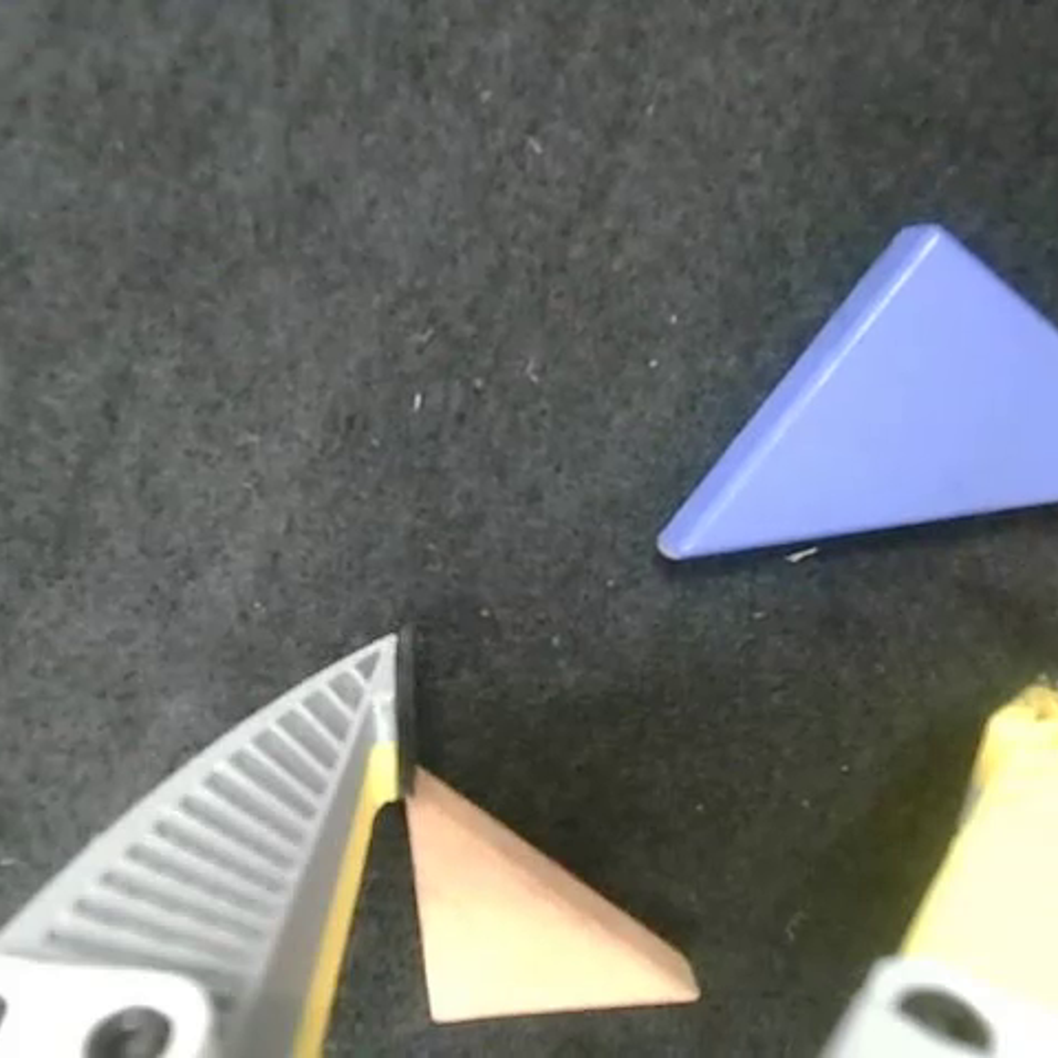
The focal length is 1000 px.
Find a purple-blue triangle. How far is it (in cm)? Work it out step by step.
Pixel: (935, 402)
Endpoints: (884, 252), (925, 522)
Span in the image = sqrt((925 - 884)**2 + (522 - 252)**2) = 273 px
Physical span ~ 3.0 cm
Distance from the camera = focal length * physical span / span in the image = 1000 * 3.0 / 273 = 11.0 cm
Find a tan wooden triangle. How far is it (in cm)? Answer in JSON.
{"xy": [519, 937], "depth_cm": 11.6}
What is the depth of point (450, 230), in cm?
11.2
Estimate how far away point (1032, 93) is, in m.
0.11
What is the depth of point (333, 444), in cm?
11.7
